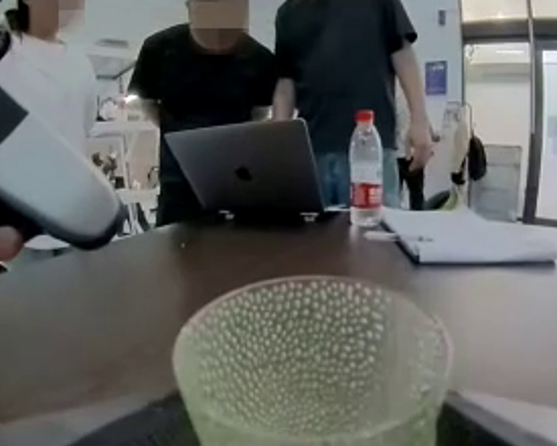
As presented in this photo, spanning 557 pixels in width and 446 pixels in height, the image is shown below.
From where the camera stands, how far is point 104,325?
0.917 feet

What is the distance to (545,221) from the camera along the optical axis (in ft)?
9.97

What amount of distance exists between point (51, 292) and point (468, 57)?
15.262ft

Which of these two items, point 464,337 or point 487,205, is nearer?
point 464,337

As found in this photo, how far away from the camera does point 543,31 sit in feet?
8.59

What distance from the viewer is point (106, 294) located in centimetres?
35.0

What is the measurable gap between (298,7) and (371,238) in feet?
2.91

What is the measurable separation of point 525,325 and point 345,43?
927 millimetres

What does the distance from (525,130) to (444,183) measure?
140.9 cm

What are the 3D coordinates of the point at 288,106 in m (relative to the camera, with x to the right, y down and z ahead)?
(0.032, -0.416, 1.053)

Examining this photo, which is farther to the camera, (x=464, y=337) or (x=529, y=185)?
(x=529, y=185)

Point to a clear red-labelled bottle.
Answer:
(367,167)

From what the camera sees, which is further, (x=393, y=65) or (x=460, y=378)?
(x=393, y=65)

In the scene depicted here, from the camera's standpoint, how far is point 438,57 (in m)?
3.31

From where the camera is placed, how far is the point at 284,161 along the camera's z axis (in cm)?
56.4

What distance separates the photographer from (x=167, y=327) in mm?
273

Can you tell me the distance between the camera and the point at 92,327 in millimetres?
276

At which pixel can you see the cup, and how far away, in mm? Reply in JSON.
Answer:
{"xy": [312, 376], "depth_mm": 118}

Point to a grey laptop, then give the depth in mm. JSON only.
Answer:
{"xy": [244, 167], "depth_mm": 610}

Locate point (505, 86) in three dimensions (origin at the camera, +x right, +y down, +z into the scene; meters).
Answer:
(2.833, -1.791, 3.098)
